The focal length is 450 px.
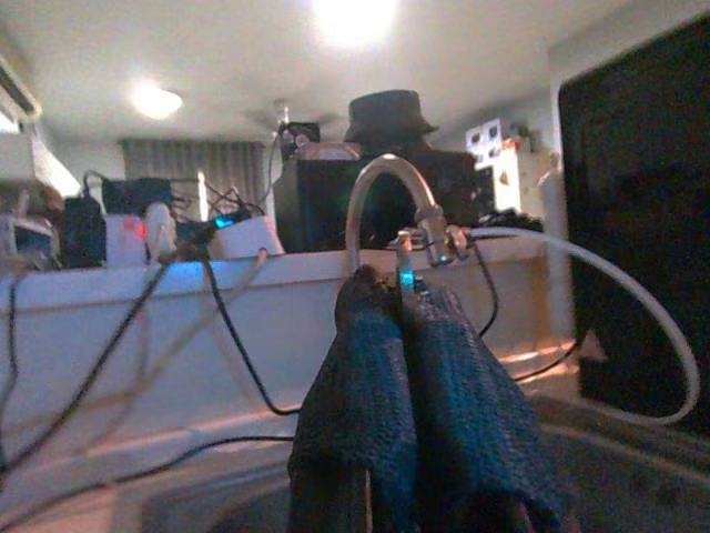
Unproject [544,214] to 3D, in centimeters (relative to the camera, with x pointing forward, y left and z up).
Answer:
(62.8, -26.1, 7.4)

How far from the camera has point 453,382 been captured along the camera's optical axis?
0.064 meters

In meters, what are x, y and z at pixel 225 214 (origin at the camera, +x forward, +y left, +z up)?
(0.536, 0.158, 0.063)

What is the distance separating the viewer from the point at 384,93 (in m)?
0.746

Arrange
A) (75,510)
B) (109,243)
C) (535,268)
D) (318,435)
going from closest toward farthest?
(318,435) → (75,510) → (109,243) → (535,268)

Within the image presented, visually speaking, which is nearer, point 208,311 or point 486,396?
point 486,396

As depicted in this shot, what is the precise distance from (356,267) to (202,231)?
190 mm

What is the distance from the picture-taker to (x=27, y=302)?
0.441 meters

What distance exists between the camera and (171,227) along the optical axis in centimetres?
52.5

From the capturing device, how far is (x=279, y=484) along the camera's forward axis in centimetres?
47.6

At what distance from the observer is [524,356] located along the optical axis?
29.07 inches

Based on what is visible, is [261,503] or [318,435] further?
[261,503]

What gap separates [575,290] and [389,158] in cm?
34.0

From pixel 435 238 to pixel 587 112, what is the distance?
342mm

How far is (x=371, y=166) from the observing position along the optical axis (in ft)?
1.541

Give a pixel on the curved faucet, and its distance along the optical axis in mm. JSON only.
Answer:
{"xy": [423, 191], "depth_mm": 396}

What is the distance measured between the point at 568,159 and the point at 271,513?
0.556 meters

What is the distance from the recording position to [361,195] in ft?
1.684
